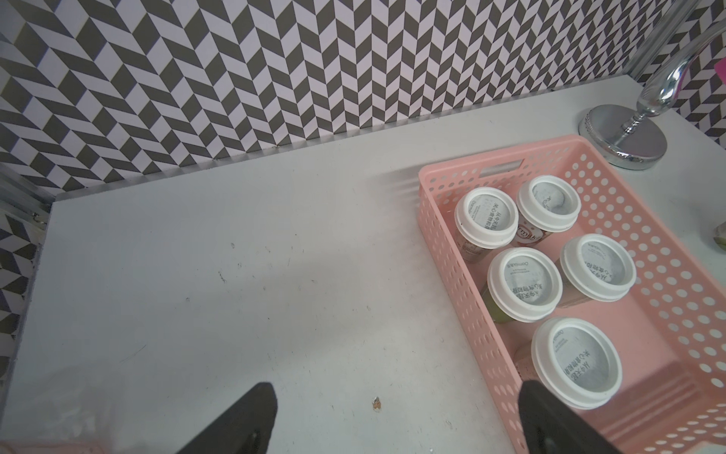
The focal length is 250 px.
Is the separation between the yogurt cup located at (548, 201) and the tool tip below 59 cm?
yes
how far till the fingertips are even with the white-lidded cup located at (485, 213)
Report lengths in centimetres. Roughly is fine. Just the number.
22
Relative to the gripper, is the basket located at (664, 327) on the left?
no
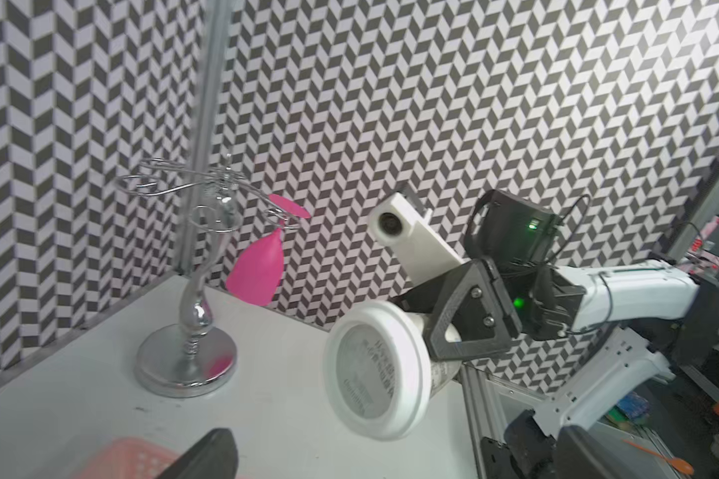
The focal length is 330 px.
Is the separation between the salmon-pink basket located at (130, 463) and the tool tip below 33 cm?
no
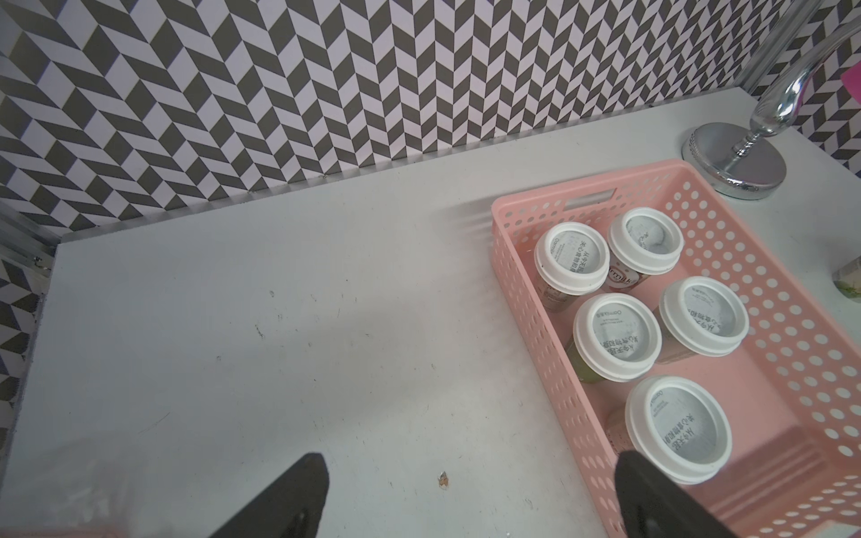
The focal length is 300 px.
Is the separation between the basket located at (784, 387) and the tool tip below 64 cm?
yes
